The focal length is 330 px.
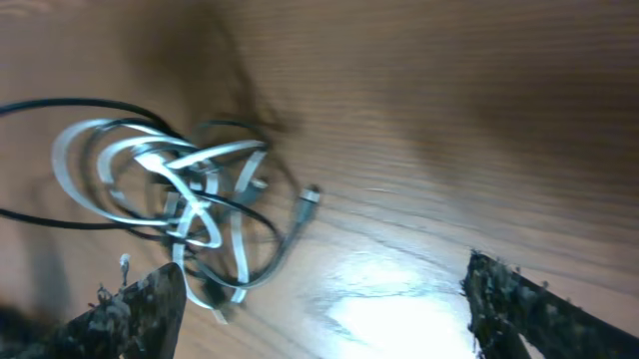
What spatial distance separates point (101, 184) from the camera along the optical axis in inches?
13.02

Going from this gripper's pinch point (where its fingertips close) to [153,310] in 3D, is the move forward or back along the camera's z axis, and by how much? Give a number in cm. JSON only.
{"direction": "back", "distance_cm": 1.7}

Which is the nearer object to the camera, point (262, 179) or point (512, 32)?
point (512, 32)

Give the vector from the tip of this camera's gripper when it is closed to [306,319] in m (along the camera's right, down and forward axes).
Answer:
(-0.007, 0.061, 0.125)

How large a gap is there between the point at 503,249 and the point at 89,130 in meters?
0.391

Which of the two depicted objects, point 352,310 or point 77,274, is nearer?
point 352,310

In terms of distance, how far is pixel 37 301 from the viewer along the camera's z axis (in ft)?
1.295

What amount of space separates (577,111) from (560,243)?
6.4 centimetres

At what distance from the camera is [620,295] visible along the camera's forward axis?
144 millimetres

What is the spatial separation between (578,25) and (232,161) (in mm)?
220

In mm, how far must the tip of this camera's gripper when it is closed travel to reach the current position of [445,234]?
110

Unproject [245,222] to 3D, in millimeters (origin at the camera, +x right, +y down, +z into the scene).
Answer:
(-54, 34, 243)

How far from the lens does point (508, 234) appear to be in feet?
0.540

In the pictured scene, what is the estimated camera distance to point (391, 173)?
0.193 metres

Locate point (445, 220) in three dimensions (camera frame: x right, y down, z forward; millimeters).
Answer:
(71, 24, 179)

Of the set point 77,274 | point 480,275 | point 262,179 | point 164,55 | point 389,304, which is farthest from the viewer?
point 77,274

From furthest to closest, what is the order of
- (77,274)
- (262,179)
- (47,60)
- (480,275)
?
(47,60)
(77,274)
(262,179)
(480,275)

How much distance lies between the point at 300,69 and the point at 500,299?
187 mm

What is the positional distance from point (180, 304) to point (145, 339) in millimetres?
14

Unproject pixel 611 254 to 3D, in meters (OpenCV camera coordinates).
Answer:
(0.134, 0.035, 0.146)

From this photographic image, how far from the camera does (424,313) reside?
7.23 inches

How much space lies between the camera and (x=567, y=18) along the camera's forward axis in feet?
0.505

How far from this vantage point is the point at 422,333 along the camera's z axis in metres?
0.184

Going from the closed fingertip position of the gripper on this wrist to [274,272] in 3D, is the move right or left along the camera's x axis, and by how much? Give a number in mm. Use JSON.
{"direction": "left", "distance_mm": 30}

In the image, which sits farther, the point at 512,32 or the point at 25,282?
the point at 25,282

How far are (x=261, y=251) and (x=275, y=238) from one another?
0.053ft

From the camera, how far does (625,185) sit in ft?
0.472
